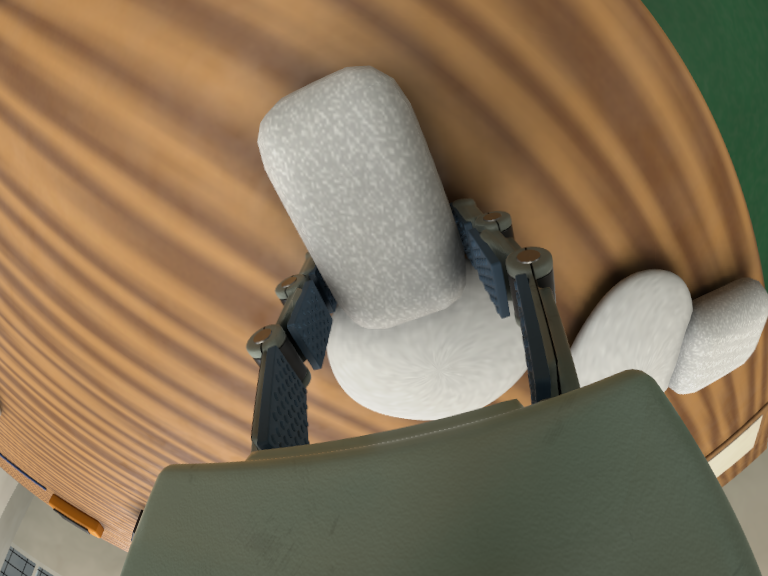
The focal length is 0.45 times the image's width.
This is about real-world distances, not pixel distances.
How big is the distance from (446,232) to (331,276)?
0.051m

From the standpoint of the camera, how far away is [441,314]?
17.3 centimetres

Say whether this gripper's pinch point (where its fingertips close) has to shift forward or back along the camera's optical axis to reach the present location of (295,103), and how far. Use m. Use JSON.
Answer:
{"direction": "back", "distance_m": 0.056}

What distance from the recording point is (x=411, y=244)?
0.439 feet

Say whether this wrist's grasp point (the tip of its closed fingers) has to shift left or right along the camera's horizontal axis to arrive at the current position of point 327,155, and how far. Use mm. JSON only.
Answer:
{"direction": "left", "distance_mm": 25}

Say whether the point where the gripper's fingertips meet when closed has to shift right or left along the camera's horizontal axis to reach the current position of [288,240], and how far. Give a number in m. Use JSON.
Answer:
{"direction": "left", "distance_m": 0.058}

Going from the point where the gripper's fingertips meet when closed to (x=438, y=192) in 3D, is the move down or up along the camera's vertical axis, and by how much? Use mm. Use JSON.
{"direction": "up", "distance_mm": 24}

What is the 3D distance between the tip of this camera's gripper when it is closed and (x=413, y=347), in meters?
0.048

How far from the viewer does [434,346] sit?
0.592 feet

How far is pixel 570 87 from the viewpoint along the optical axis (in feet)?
0.461

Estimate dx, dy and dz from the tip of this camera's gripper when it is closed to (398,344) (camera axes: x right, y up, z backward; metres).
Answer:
(0.002, -0.044, -0.011)

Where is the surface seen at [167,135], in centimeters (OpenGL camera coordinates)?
(-11.9, 8.4, -15.2)

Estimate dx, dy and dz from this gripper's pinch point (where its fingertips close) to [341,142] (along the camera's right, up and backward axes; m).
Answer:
(-0.020, 0.037, 0.056)

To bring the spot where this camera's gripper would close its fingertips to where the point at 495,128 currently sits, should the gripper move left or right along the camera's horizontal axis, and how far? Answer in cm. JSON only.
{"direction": "right", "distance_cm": 5.1}

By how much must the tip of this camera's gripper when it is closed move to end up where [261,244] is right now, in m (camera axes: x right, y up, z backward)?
(-0.075, 0.010, -0.018)

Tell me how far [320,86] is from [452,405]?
192 millimetres

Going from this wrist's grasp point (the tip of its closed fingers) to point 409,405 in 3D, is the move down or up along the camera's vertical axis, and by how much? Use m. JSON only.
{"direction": "down", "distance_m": 0.089}

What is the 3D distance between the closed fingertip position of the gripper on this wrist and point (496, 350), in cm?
7.8

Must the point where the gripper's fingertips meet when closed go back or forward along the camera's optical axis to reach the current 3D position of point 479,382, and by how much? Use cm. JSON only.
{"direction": "forward", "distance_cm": 2.8}
